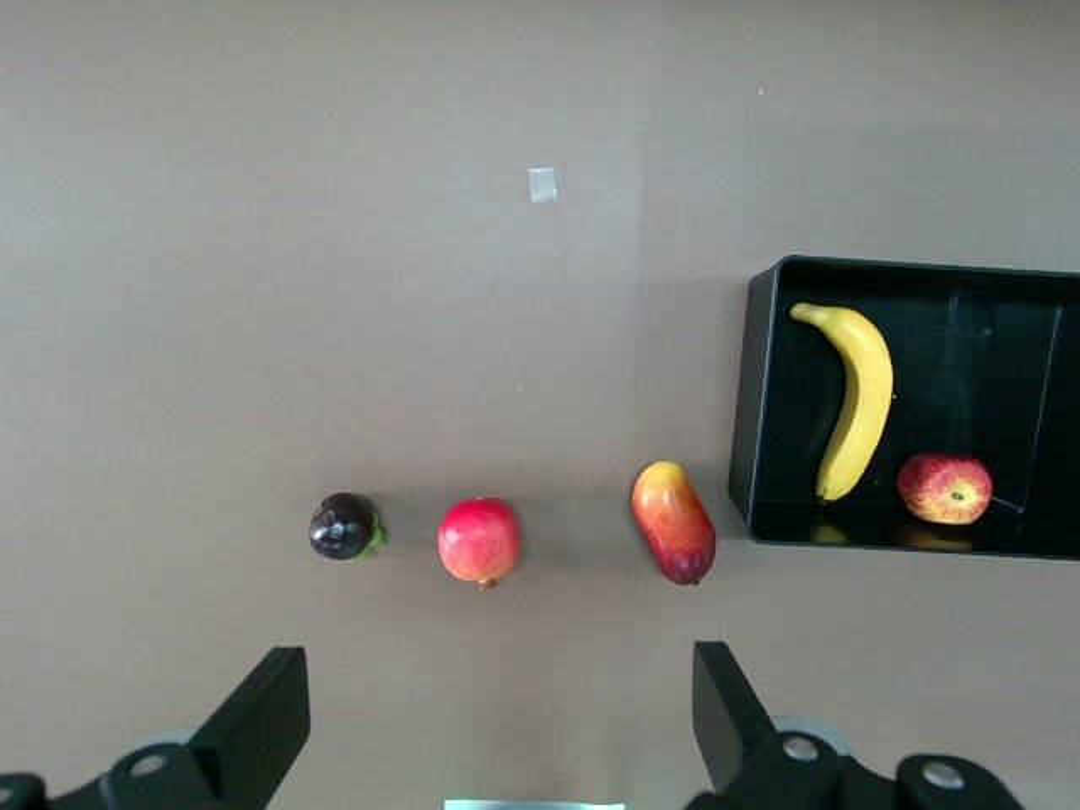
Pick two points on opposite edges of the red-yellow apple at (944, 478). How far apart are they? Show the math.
True size ≈ 6.3 cm
Edge pixels: (944, 454), (944, 523)
Apparent size = 523 - 454 = 69 px
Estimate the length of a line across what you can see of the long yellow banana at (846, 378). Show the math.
True size ≈ 15.6 cm
Edge pixels: (836, 307), (861, 474)
Apparent size = √((861 - 836)² + (474 - 307)²) = 169 px
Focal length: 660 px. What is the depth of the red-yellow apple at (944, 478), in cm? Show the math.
Distance = focal length · true size / apparent size = 660 · 6.3 / 69 = 60.3 cm
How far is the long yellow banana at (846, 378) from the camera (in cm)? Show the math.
Distance = focal length · true size / apparent size = 660 · 15.6 / 169 = 60.9 cm
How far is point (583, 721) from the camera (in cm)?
69.7
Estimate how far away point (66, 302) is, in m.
0.623
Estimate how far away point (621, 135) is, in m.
0.595
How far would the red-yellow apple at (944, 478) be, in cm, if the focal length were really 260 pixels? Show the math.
Distance = focal length · true size / apparent size = 260 · 6.3 / 69 = 23.7 cm
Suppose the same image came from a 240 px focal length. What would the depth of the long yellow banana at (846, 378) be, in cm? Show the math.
Distance = focal length · true size / apparent size = 240 · 15.6 / 169 = 22.2 cm
